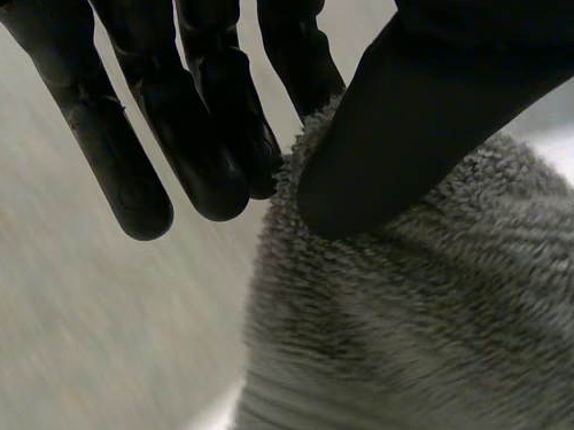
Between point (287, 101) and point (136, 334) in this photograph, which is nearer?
point (136, 334)

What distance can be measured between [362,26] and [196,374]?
0.673 metres

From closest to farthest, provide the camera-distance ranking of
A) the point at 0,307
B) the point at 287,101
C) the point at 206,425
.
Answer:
the point at 0,307 < the point at 206,425 < the point at 287,101

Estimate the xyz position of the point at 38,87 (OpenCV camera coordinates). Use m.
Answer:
(-0.341, -0.175, 0.608)

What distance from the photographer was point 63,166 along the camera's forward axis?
0.614 m

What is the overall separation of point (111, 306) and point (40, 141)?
24.8 centimetres

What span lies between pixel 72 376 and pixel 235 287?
0.260m

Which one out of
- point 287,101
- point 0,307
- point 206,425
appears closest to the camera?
point 0,307

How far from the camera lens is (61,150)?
24.20 inches

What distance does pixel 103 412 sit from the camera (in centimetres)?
61.0

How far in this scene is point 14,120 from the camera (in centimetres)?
59.3

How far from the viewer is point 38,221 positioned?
59.6cm

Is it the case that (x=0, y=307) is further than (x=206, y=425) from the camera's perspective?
No

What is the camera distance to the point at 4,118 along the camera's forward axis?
1.930 feet

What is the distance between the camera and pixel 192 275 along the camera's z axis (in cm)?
67.7

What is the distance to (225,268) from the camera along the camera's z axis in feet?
2.295

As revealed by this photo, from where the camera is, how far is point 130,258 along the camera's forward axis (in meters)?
0.642

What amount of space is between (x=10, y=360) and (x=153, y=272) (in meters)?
0.213

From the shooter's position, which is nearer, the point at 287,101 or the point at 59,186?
the point at 59,186

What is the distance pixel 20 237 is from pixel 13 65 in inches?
9.18

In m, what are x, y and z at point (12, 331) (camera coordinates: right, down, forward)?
(-0.360, 0.154, 0.572)

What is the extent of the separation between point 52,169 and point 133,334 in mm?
257

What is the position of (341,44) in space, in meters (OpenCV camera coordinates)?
(0.098, -0.309, 0.821)
